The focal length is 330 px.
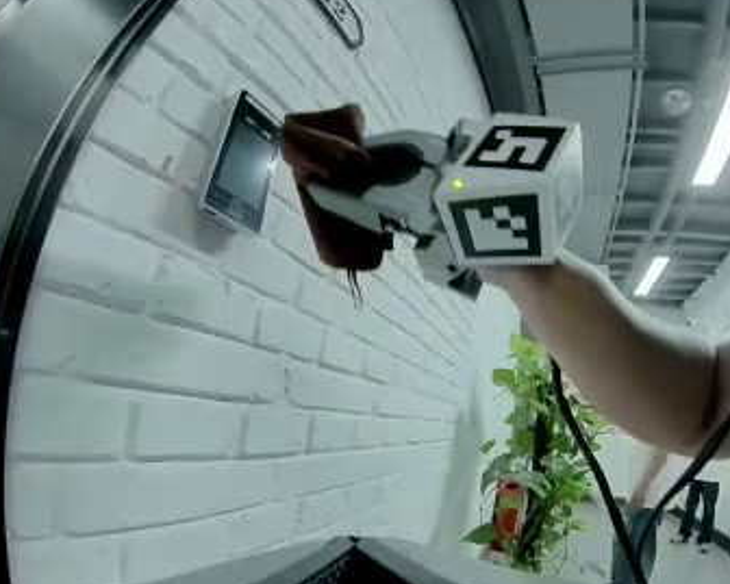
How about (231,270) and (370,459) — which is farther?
(370,459)

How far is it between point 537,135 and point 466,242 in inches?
3.14

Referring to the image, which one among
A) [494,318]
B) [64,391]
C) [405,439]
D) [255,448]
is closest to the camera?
[64,391]

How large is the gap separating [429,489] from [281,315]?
0.788 meters

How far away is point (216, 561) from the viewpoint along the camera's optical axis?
26.1 centimetres

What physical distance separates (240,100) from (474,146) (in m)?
0.268

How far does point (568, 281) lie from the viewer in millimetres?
244

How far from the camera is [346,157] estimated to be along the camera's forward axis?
228 millimetres

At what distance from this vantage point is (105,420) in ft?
0.689

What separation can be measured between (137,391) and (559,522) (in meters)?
1.581

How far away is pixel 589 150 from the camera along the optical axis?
2143 mm

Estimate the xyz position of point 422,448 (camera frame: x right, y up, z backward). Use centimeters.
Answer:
(16.1, -41.8, -81.1)

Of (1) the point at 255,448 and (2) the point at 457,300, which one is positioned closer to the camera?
(1) the point at 255,448

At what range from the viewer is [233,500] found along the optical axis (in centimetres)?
30.1

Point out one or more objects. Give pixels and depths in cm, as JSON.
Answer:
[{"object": "cloth", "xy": [329, 153], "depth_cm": 22.9}, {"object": "keypad", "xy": [240, 161], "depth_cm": 33.4}]

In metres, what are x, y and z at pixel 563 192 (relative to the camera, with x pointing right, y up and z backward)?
(0.116, 0.064, -0.184)

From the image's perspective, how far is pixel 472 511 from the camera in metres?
1.433

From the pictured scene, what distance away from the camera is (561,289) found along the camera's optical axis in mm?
246
